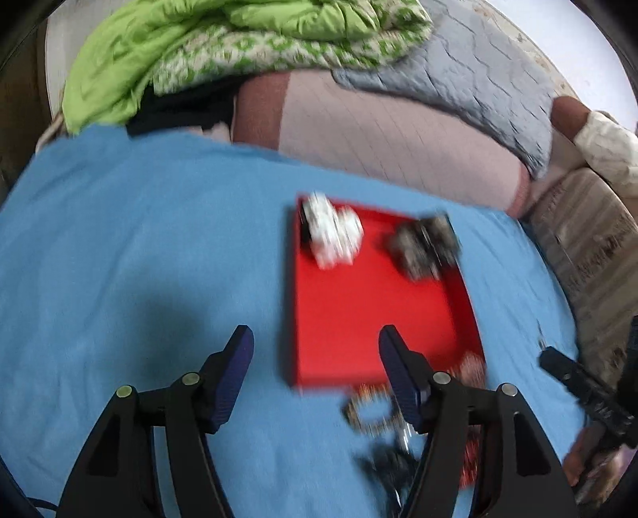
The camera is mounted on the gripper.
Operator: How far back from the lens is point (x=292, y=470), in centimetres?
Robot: Roughly 15.5 centimetres from the viewpoint.
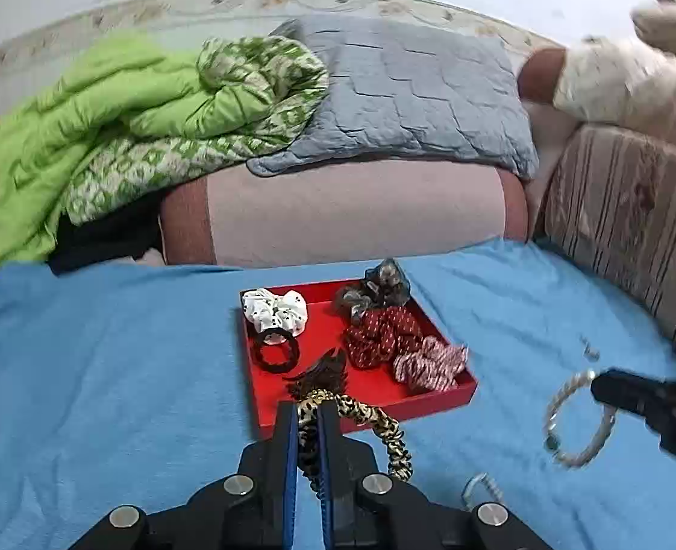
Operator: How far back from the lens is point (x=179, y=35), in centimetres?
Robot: Roughly 67.9 centimetres from the viewpoint.
